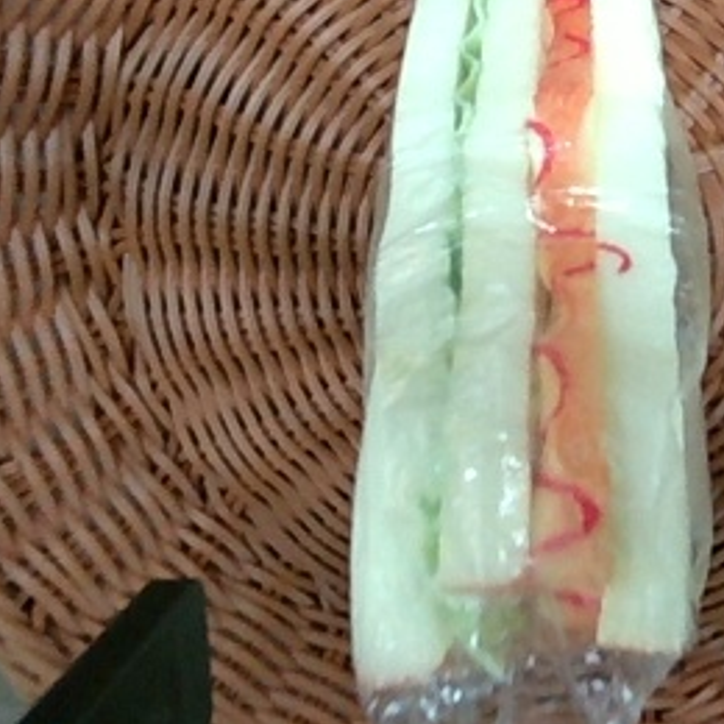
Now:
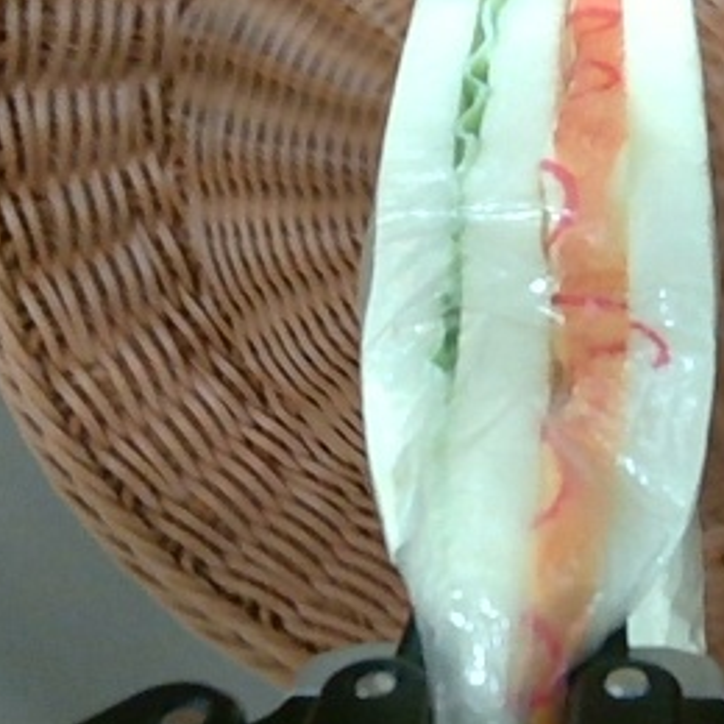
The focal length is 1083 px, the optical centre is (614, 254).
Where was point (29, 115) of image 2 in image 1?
out of view
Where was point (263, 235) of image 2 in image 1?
[211, 307]
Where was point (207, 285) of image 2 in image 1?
[143, 364]
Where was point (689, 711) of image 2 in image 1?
on the gripper
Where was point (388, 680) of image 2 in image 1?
on the gripper
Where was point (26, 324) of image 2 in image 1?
out of view
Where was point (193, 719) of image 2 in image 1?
on the gripper
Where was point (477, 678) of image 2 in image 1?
moved
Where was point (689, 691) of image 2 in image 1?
on the gripper
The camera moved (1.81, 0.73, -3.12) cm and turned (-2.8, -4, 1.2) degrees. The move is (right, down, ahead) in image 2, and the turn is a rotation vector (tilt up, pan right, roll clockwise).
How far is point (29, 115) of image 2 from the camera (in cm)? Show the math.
Same point in image 1: out of view, so can't triangulate
Depth ~ 26.7 cm
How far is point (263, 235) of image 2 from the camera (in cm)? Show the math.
Same point in image 1: (211, 307)
Lens distortion: small
With the camera's turn undone = (211, 307) rotated by (2.8, 4, -1.2) degrees = (296, 261)
Shift in x = 296 - 263 = 33 px
Pixels from centre = 296 - 614 = -318 px
Depth = (focal length * move right - pixels from centre * move ahead) / shift = (1083 * 1.81 - (-318) * (-3.12)) / 33 = (1960.23 - 992.16) / 33 = 968.07 / 33 = 29.3 cm
